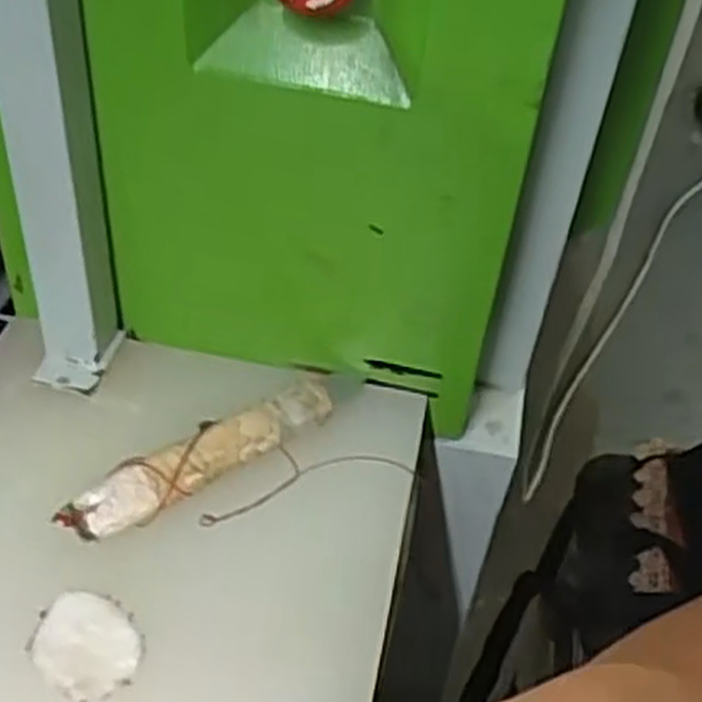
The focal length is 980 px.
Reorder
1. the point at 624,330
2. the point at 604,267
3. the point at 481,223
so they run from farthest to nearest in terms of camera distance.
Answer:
1. the point at 624,330
2. the point at 604,267
3. the point at 481,223

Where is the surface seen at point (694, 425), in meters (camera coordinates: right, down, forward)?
(0.539, 0.117, 1.561)

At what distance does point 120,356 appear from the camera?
1.727 ft

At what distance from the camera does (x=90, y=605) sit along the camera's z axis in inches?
16.43

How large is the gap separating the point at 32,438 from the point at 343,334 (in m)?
0.17

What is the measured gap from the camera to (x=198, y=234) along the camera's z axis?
488mm

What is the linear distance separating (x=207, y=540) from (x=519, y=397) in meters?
0.21

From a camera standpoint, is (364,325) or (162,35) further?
(364,325)

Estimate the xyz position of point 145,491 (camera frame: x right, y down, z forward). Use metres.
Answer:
(-0.095, 0.065, 0.452)

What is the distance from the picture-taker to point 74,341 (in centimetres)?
51.3

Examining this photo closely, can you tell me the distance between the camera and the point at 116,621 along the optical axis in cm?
41.5

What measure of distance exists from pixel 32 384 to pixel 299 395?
139mm

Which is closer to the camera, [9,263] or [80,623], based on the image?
[80,623]

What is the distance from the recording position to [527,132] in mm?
412

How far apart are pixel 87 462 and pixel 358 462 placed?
0.14 metres

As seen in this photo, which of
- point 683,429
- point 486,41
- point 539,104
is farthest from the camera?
point 683,429

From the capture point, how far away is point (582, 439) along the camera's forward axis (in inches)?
60.10

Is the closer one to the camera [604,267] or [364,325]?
[364,325]

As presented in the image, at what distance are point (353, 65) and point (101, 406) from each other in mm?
217

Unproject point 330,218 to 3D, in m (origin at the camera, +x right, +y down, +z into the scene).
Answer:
(-0.010, -0.062, 0.458)

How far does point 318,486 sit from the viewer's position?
47.4cm

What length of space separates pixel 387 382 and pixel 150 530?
5.92 inches

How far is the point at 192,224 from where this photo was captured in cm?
48.3
